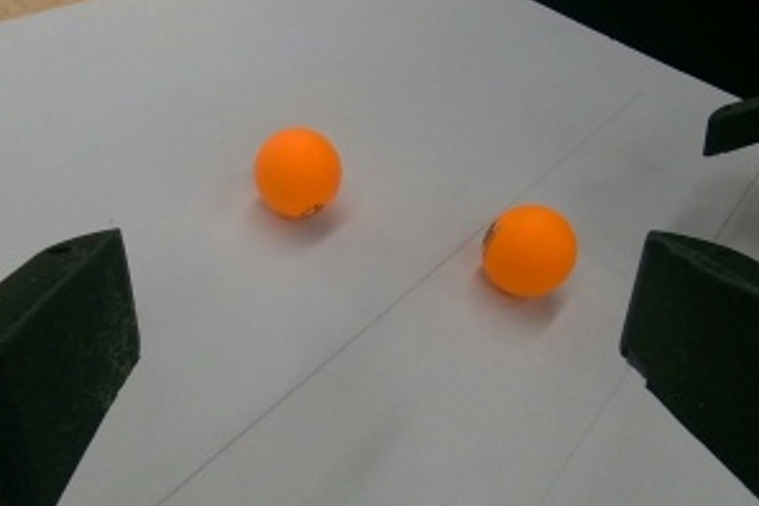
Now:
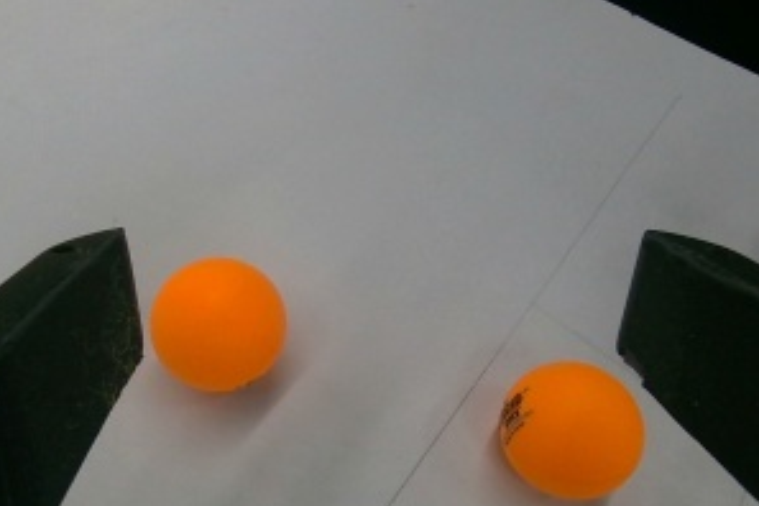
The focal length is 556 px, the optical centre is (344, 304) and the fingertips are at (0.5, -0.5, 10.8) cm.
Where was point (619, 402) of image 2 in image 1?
[561, 229]
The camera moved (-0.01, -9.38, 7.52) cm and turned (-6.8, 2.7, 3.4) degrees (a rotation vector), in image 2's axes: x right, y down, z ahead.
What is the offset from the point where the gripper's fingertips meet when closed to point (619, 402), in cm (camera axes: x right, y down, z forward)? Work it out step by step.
In image 1: (561, 229)
Lens distortion: small
With the camera's turn undone = (561, 229) rotated by (6.8, -2.7, -3.4) degrees = (529, 150)
Shift in y = 150 − 402 = -252 px
Pixels from centre = 150 − 304 = -154 px
Depth = (focal length × move down − pixels from centre × move ahead) / shift = (556 × (-9.38) − (-154) × 7.52) / (-252) = (-5215.28 − (-1158.08)) / (-252) = -4057.2 / (-252) = 16.1 cm
Right of the camera = (x − centre x) × depth / focal length = (619 − 344) × 16.1 / 556 = 8.0 cm
Down from the camera = (y − centre y) × depth / focal length = (402 − 304) × 16.1 / 556 = 2.8 cm
Offset = (right, down, depth) − fingertips = (8.0, 2.8, 16.1) − (0.5, -0.5, 10.8) = (7.5, 3.3, 5.3) cm
Would closing now pinch that exact spot? no
